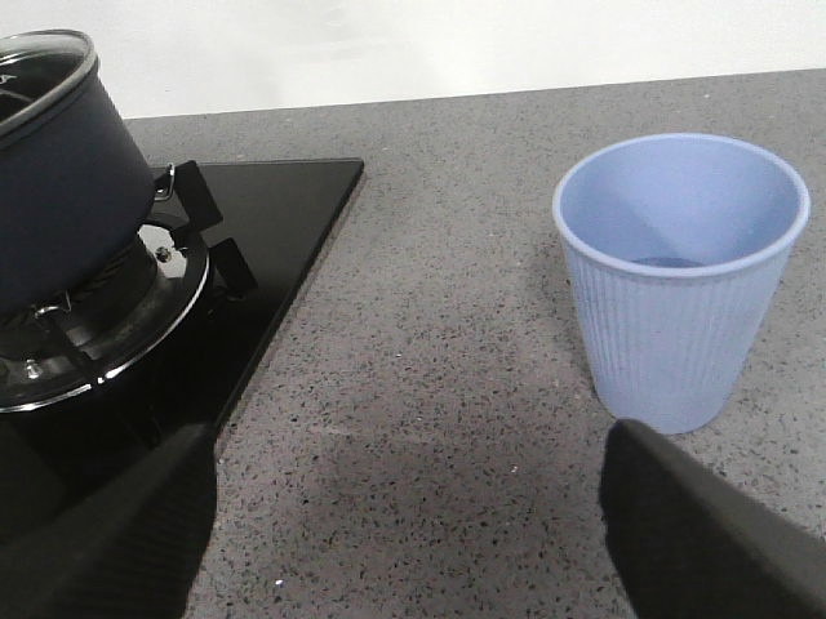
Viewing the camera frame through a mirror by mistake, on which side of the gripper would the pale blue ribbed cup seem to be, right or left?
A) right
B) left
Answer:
B
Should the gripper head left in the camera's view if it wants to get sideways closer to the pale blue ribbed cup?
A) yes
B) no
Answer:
B
